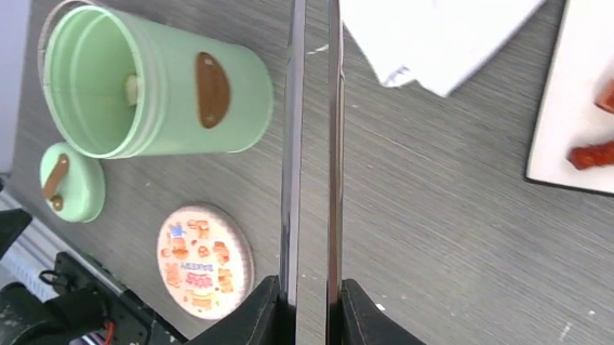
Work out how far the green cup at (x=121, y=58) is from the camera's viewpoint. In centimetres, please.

That's 36 centimetres.

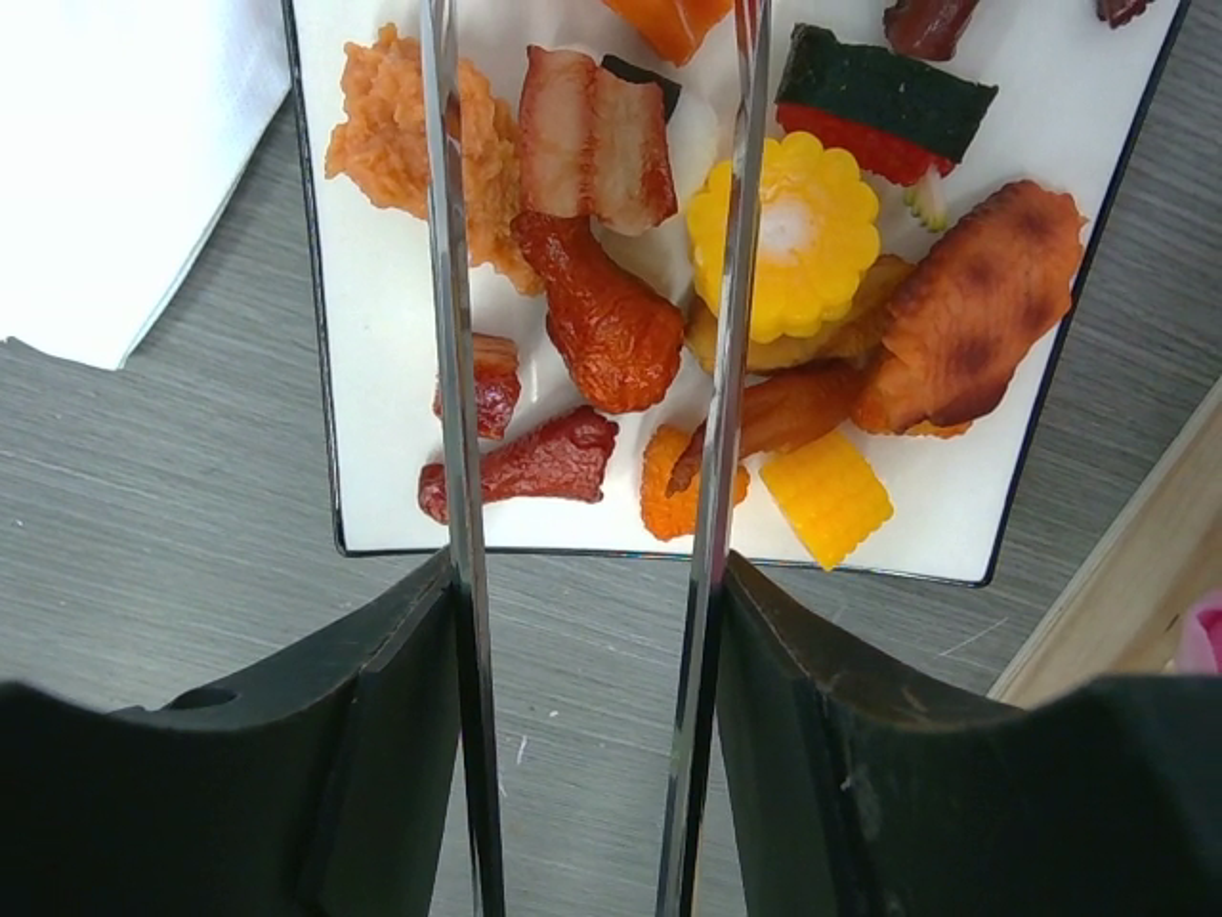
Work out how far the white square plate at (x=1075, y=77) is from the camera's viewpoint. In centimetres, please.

That's 18 centimetres.

